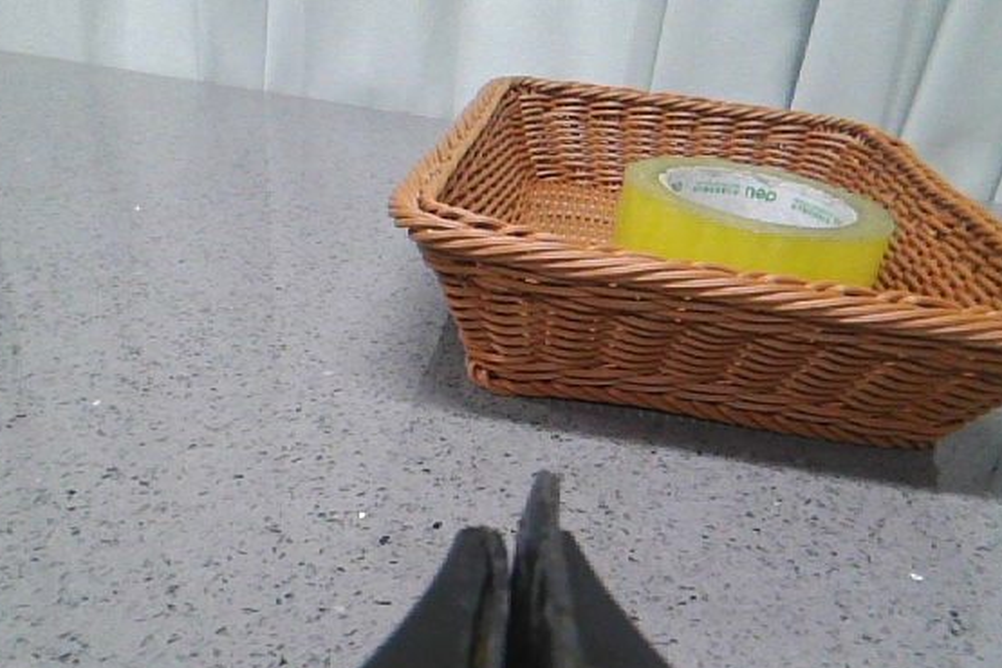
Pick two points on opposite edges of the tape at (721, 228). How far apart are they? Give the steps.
True span ≈ 10.3 cm
Edge pixels: (621, 196), (888, 238)
Span in pixels = √((888 − 621)² + (238 − 196)²) = 270 px
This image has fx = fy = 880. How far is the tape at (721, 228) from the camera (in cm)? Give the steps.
Depth = focal length × true span ÷ span in pixels = 880 × 10.3 ÷ 270 = 33.6 cm
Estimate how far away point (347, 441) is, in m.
0.279
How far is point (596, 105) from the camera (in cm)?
55.2
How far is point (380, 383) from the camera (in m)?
0.315
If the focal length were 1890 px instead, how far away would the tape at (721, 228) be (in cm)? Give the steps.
Depth = focal length × true span ÷ span in pixels = 1890 × 10.3 ÷ 270 = 72.1 cm
